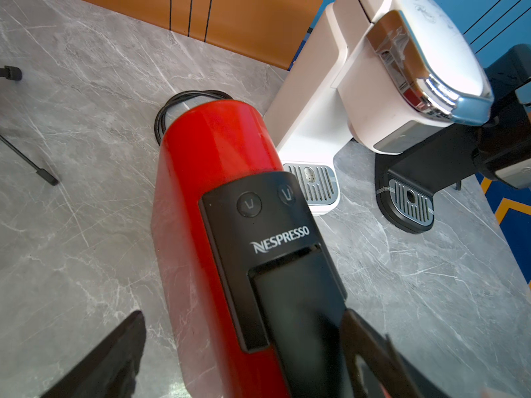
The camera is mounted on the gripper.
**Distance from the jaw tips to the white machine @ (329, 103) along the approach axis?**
about 23.7 centimeters

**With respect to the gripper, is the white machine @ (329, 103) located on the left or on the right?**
right

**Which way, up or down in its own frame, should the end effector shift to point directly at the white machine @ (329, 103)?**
up

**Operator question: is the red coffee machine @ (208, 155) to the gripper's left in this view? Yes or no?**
yes

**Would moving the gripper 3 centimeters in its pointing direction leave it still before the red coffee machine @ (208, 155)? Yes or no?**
yes

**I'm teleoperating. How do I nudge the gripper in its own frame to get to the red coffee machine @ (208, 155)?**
left by 2.1 centimeters, then up by 4.9 centimeters, then forward by 6.3 centimeters

